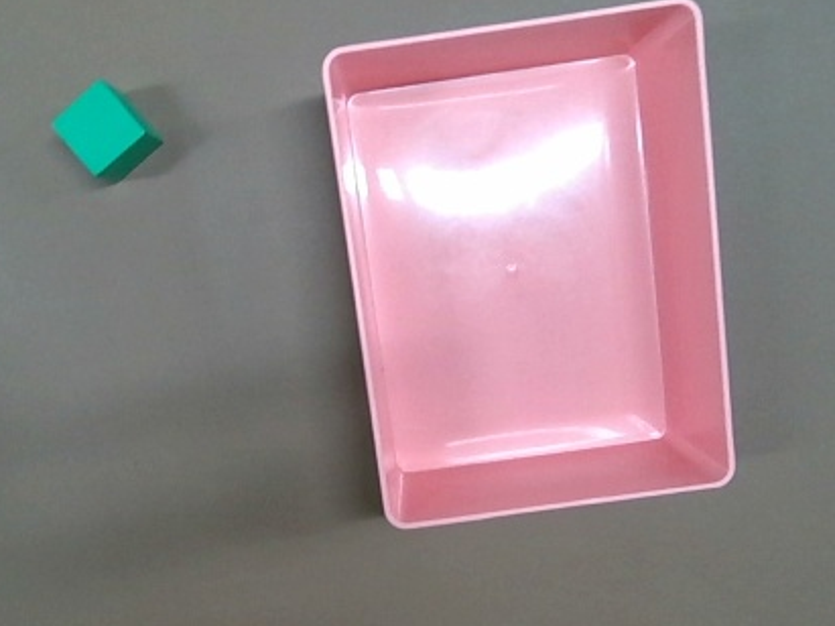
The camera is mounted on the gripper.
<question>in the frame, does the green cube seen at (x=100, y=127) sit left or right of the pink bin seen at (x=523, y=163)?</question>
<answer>Left</answer>
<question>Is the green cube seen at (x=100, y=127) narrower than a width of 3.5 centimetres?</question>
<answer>No</answer>
